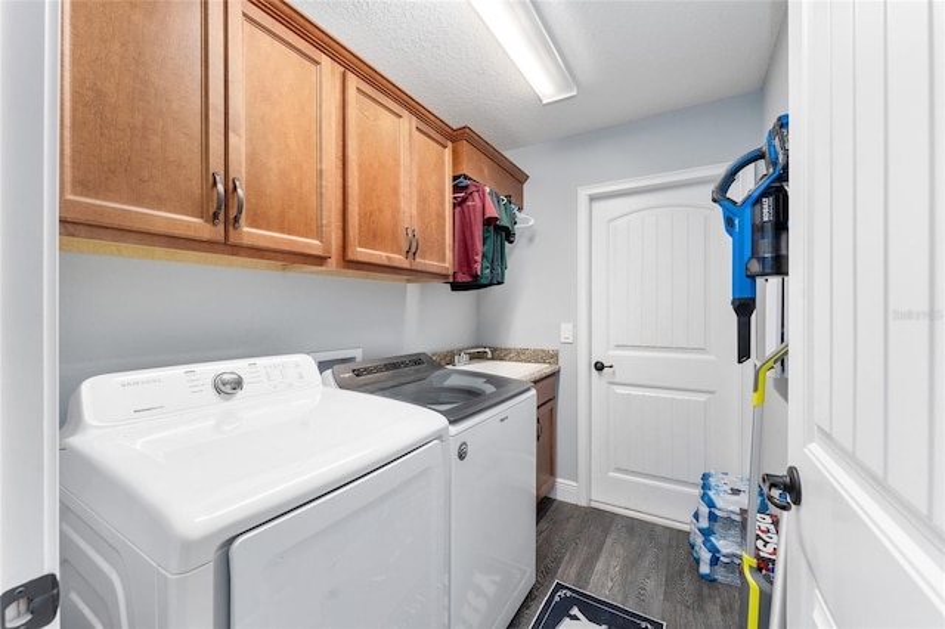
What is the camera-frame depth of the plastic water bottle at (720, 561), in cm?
185.8
